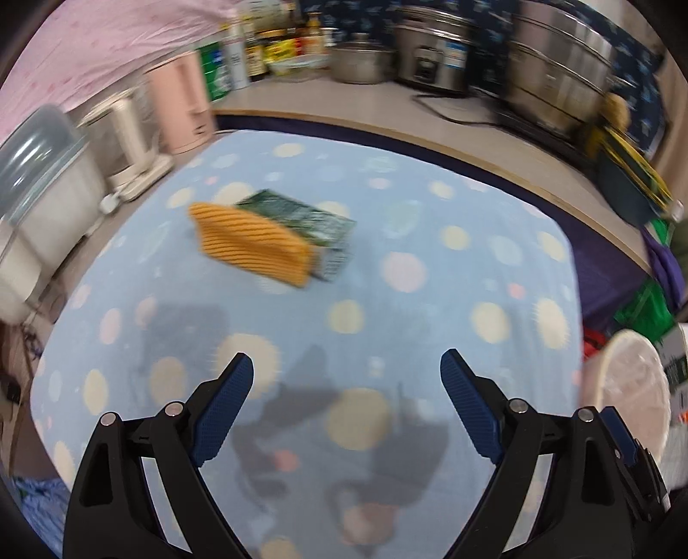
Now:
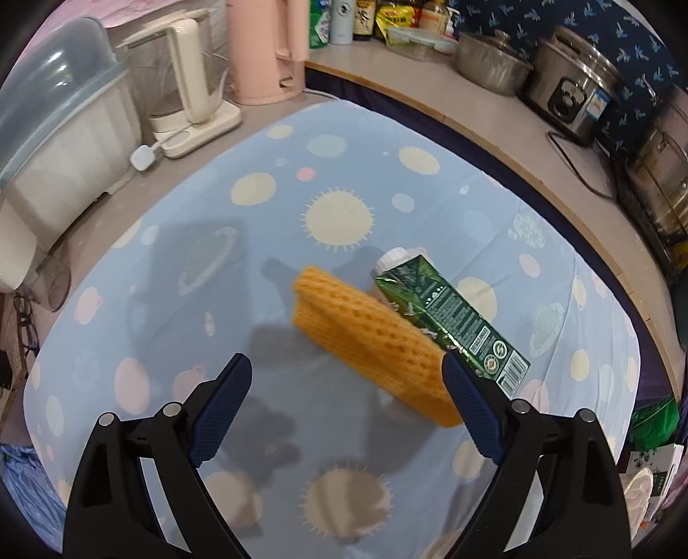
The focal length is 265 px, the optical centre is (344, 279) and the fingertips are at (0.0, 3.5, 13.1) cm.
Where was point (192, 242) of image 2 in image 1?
[146, 235]
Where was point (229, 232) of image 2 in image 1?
[166, 223]
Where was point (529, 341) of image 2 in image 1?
[382, 228]
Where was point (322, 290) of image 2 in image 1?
[207, 214]
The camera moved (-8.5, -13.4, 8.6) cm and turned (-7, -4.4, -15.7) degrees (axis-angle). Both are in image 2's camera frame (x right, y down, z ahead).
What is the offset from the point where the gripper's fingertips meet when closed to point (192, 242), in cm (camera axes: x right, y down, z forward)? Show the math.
In image 1: (146, 235)
Lens distortion: too large to triangulate
Estimated depth: about 21.3 cm
Right of the camera: about -13.9 cm
Down from the camera: about -3.3 cm
From the fingertips = (right, down, depth) - fingertips = (-13.9, -3.3, 21.3) - (0.0, 3.5, 13.1) = (-13.9, -6.8, 8.2) cm
If I closed now, would that point be between the fingertips? no
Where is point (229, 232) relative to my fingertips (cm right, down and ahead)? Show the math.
In image 1: (166, 223)
Lens distortion: too large to triangulate
Estimated depth: about 22.1 cm
Right of the camera: about -10.4 cm
Down from the camera: about -4.2 cm
From the fingertips = (right, down, depth) - fingertips = (-10.4, -4.2, 22.1) - (0.0, 3.5, 13.1) = (-10.4, -7.7, 9.0) cm
If I closed now, would that point be between the fingertips? no
